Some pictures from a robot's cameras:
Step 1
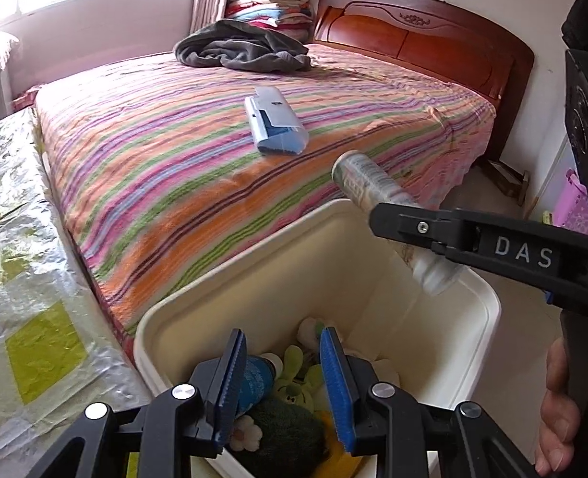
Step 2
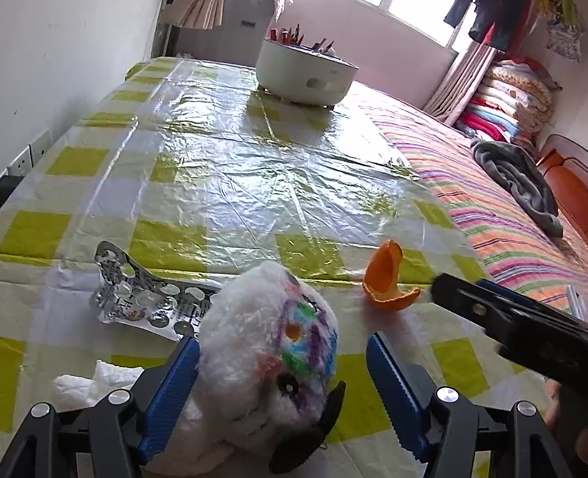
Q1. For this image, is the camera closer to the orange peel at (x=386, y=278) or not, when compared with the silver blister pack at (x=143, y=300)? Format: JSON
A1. {"estimate": false}

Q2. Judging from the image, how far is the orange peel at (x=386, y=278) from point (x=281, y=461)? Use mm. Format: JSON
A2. {"estimate_mm": 151}

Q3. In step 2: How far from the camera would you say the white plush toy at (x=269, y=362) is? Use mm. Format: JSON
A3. {"estimate_mm": 105}

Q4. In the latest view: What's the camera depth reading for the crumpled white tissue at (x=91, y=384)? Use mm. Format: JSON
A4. {"estimate_mm": 91}

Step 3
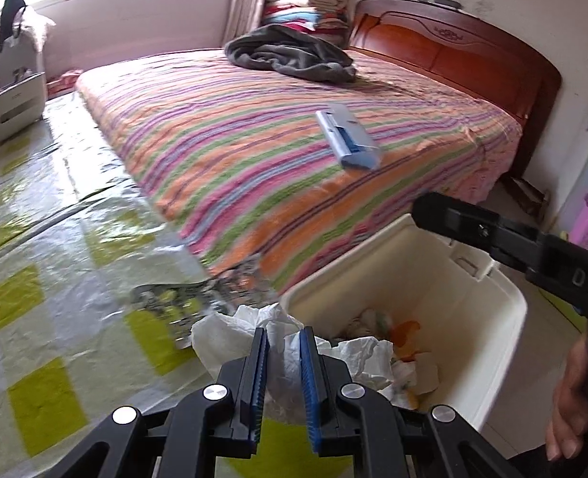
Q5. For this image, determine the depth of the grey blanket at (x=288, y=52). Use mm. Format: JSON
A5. {"estimate_mm": 783}

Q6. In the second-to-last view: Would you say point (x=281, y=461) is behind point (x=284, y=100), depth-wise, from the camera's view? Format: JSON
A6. {"estimate": false}

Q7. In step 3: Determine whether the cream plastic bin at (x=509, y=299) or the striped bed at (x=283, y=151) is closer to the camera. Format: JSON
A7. {"estimate": "cream plastic bin"}

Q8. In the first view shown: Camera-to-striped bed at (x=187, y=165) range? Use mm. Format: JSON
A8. {"estimate_mm": 270}

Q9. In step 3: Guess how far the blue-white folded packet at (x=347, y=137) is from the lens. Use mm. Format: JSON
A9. {"estimate_mm": 354}

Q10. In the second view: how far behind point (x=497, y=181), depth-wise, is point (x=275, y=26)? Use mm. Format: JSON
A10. {"estimate_mm": 1106}

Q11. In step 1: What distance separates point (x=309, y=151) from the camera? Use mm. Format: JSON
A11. {"estimate_mm": 329}

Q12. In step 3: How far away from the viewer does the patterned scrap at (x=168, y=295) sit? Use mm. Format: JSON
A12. {"estimate_mm": 191}

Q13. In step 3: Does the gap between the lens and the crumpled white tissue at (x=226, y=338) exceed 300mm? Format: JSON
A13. {"estimate": false}

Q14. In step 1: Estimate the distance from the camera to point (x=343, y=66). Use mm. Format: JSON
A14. {"estimate_mm": 1106}

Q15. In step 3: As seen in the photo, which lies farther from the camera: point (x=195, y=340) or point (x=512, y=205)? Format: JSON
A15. {"estimate": "point (x=512, y=205)"}

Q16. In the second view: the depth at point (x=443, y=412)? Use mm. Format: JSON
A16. {"estimate_mm": 65}

